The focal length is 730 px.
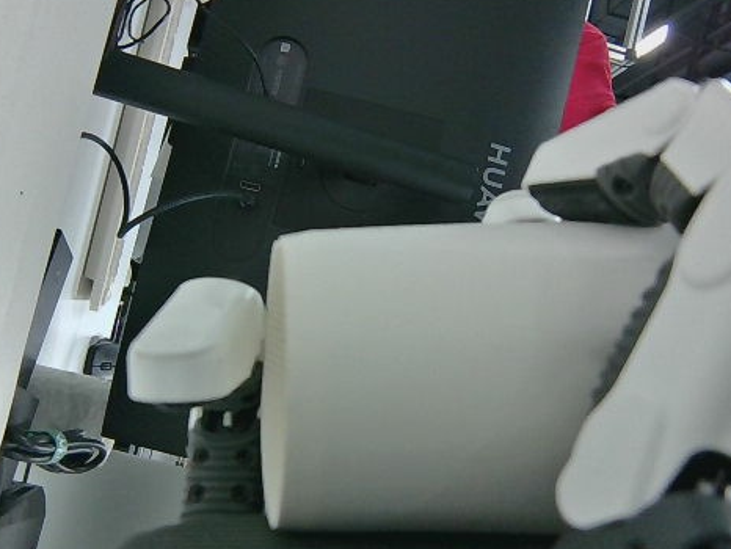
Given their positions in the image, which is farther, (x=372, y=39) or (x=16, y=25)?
(x=372, y=39)

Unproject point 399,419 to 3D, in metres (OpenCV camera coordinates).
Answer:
(0.005, 0.023, 0.114)

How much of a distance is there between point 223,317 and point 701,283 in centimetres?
8.2

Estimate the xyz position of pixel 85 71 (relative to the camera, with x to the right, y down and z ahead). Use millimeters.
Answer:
(-153, -111, 400)

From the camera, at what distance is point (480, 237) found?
0.13 meters

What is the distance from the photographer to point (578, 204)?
0.13m

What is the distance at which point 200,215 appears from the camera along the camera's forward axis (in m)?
0.61

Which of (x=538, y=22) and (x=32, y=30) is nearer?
(x=32, y=30)

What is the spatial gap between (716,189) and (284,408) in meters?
0.07

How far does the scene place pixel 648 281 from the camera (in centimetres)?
12.0

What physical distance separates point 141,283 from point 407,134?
10.09 inches

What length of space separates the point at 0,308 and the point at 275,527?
0.949 ft

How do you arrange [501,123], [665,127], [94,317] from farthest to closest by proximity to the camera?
[94,317]
[501,123]
[665,127]

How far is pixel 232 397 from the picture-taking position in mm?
146

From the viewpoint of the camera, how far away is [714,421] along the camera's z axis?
0.09 metres

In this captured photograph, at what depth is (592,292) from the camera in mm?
119

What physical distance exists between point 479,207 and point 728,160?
1.714 ft

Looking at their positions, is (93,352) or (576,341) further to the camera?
(93,352)

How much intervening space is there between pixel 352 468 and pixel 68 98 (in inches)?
13.06

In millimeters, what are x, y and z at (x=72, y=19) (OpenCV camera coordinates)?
(-145, -126, 363)

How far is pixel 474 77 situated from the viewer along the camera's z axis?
63.4cm

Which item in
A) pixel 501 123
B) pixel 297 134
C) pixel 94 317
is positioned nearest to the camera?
pixel 297 134

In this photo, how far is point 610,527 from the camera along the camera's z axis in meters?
0.09
